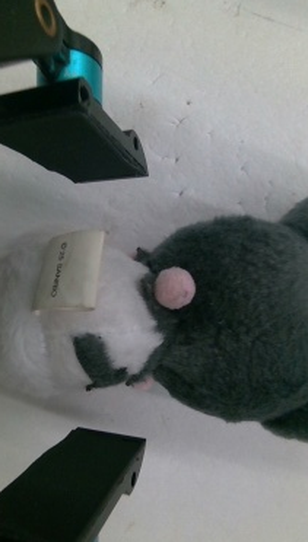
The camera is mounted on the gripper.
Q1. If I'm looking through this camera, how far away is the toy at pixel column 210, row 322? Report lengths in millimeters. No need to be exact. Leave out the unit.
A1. 78

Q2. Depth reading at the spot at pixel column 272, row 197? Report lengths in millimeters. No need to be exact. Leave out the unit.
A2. 135

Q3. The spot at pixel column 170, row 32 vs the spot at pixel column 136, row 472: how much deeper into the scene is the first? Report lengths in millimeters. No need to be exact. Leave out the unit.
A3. 49

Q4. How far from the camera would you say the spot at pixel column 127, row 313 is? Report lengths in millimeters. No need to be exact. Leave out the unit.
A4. 75

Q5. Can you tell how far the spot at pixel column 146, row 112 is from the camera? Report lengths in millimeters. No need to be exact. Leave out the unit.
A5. 134

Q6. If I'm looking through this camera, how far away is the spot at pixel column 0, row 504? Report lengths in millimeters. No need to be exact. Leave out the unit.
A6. 69

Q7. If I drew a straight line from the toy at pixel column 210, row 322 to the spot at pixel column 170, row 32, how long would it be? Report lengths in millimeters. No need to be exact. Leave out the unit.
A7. 129

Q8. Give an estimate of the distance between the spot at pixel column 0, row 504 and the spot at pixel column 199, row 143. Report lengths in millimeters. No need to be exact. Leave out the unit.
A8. 136

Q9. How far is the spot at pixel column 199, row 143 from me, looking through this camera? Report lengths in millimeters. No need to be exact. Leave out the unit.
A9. 135

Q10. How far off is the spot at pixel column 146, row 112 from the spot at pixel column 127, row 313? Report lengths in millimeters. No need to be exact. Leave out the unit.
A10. 97

